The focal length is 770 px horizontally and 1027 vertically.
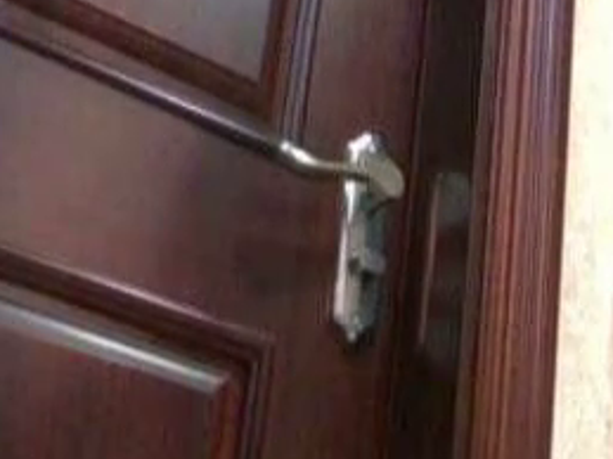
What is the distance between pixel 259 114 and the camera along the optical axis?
697 millimetres

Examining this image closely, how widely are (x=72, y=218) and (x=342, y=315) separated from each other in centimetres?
24.2

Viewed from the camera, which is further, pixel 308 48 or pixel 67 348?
pixel 308 48

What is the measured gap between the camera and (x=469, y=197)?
0.66 m

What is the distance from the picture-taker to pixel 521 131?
0.67m

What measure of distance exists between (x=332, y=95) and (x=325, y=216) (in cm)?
9.0

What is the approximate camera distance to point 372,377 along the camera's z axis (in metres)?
0.69

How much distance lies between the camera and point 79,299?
23.31 inches

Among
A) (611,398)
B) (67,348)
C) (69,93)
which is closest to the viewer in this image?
(67,348)

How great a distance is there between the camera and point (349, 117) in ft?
2.43

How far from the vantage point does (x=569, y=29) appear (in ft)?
2.32

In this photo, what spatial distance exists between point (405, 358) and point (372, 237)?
8.8cm

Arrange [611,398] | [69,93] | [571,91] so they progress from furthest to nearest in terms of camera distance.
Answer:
[571,91] > [611,398] > [69,93]

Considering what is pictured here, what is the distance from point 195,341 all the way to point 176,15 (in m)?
0.22

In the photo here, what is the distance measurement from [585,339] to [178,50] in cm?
39.6

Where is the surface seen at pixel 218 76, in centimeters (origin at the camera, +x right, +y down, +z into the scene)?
(-8.0, -10.1, 68.6)

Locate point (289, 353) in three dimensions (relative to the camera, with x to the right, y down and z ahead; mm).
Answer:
(-16, 81, 665)

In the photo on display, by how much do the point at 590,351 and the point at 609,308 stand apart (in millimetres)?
39

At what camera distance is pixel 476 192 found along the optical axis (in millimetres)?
657

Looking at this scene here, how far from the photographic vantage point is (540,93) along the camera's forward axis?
2.235 feet

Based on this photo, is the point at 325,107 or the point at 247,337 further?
the point at 325,107

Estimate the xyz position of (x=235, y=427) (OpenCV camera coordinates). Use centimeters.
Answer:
(-6.0, 12.4, 63.1)
